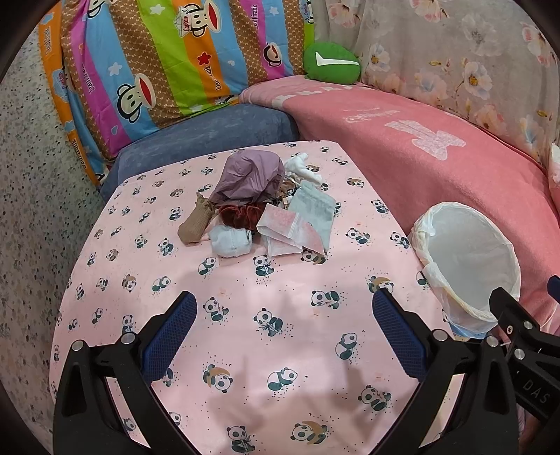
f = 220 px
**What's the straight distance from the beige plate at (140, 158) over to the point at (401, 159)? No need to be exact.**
no beige plate visible

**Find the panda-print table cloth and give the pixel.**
(266, 350)

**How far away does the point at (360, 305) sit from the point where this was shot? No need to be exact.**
approx. 24 cm

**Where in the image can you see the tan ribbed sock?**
(196, 224)

